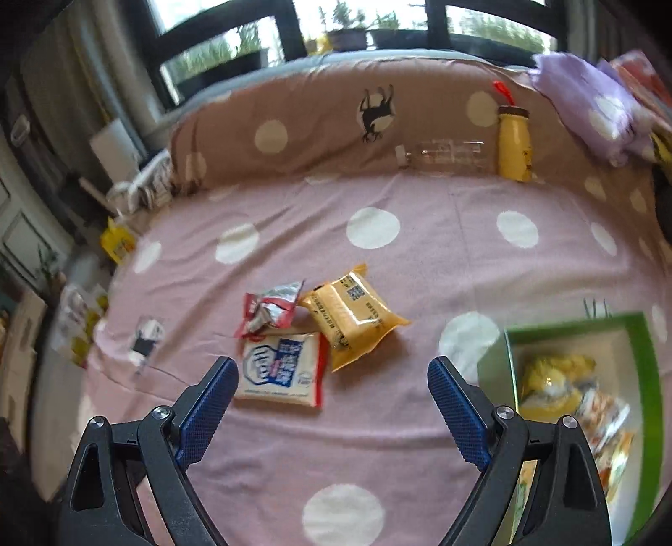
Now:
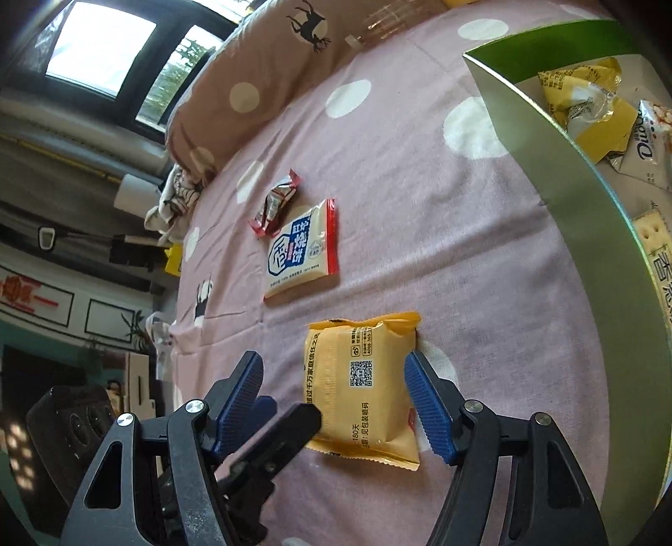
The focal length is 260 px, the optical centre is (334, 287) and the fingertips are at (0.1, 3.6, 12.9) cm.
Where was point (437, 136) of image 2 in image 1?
[434, 337]
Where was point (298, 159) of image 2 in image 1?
[302, 264]
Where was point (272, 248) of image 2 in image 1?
[251, 352]
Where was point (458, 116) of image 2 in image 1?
[458, 327]
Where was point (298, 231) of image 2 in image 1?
[287, 352]
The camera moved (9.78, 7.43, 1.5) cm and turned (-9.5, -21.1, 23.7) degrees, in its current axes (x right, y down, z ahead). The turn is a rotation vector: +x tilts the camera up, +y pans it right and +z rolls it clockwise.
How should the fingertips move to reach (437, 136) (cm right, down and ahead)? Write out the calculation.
Match in image 1: (434, 337)
Lens distortion: noticeable, but triangulation still works here
With the camera's turn undone = (434, 337) rotated by (9.5, 21.1, -23.7) degrees = (572, 222)
Disparity in x = 572 − 437 = 135 px
Pixels from centre = 572 − 334 = 238 px
Depth = (focal length × move right − pixels from centre × move ahead) ÷ disparity = (260 × 9.78 − 238 × 1.5) ÷ 135 = (2542.8 − 357) ÷ 135 = 2185.8 ÷ 135 = 16.2 cm
Right of the camera ≈ 7.8 cm
Down from the camera ≈ -11.5 cm
From the fingertips = (right, down, depth) − fingertips = (7.8, -11.5, 16.2) − (0.1, 3.6, 12.9) = (7.7, -15.1, 3.3) cm
Would the fingertips close on that exact spot? no
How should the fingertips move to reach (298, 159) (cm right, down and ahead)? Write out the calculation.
Match in image 1: (302, 264)
Lens distortion: small
With the camera's turn undone = (302, 264) rotated by (9.5, 21.1, -23.7) degrees = (381, 215)
Disparity in x = 381 − 298 = 83 px
Pixels from centre = 381 − 334 = 47 px
Depth = (focal length × move right − pixels from centre × move ahead) ÷ disparity = (260 × 9.78 − 47 × 1.5) ÷ 83 = (2542.8 − 70.5) ÷ 83 = 2472.3 ÷ 83 = 29.8 cm
Right of the camera ≈ -4.5 cm
Down from the camera ≈ -16.1 cm
From the fingertips = (right, down, depth) − fingertips = (-4.5, -16.1, 29.8) − (0.1, 3.6, 12.9) = (-4.6, -19.7, 16.9) cm
Would the fingertips close on that exact spot? no
